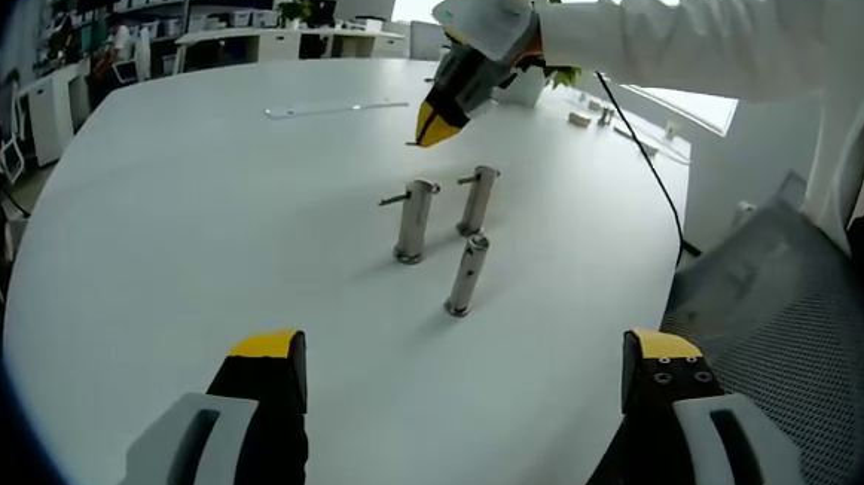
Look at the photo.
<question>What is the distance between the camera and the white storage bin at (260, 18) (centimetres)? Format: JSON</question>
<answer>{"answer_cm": 350}</answer>
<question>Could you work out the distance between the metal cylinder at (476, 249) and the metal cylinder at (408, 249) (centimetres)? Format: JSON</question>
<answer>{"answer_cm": 8}</answer>
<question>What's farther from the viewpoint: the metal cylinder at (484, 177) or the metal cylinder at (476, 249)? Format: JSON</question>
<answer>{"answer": "metal cylinder at (484, 177)"}</answer>
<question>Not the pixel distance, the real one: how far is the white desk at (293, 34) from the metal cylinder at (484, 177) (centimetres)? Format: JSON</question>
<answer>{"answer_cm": 284}</answer>
